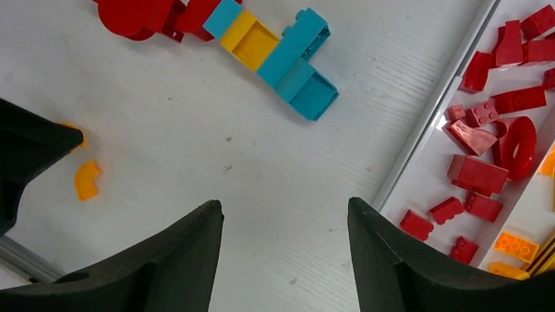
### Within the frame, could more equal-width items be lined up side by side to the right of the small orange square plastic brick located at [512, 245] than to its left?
no

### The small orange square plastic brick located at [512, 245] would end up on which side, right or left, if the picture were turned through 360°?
right

